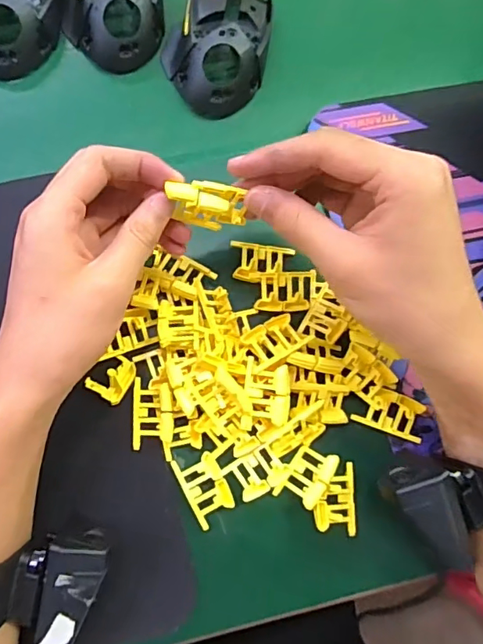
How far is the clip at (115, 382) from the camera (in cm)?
32.2
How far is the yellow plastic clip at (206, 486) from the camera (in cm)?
31.7
